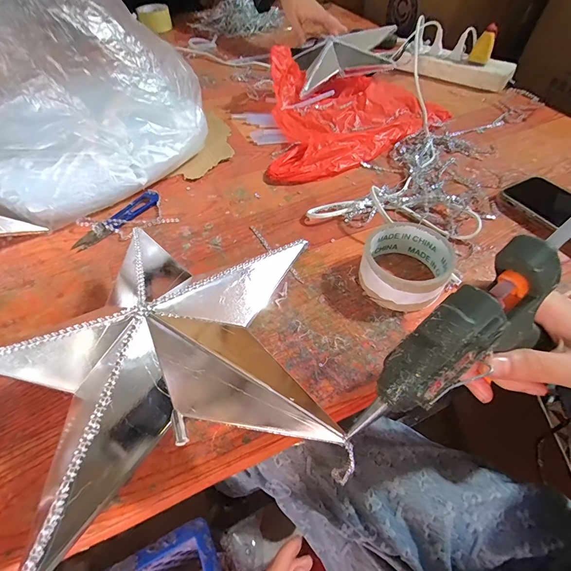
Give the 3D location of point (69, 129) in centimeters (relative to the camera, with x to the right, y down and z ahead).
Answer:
(-26.8, -19.4, 41.1)

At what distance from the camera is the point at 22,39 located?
0.332 metres

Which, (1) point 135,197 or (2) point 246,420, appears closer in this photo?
(2) point 246,420

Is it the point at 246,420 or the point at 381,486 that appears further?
the point at 381,486

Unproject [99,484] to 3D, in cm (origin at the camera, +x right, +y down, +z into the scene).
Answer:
(-9.6, 10.2, 17.0)

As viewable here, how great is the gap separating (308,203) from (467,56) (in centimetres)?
61.0

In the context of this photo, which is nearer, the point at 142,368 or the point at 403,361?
the point at 403,361

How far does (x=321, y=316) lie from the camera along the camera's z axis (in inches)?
12.74

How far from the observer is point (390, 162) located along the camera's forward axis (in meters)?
0.494

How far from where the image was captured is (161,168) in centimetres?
44.4

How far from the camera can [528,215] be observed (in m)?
0.408

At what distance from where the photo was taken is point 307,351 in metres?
0.301

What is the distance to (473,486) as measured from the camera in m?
0.308

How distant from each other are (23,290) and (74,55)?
10.10 inches

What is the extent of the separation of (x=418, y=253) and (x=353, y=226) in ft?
0.276

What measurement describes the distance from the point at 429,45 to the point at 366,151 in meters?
0.508

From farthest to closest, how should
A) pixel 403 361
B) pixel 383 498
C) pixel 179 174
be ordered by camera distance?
pixel 179 174
pixel 383 498
pixel 403 361

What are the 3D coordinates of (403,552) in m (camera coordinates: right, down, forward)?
(0.104, 0.235, 0.291)

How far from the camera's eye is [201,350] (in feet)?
0.651

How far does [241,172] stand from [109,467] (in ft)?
1.337

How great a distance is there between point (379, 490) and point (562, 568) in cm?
17.8

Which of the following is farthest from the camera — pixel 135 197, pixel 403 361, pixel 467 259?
pixel 135 197

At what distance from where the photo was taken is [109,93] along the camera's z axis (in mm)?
382
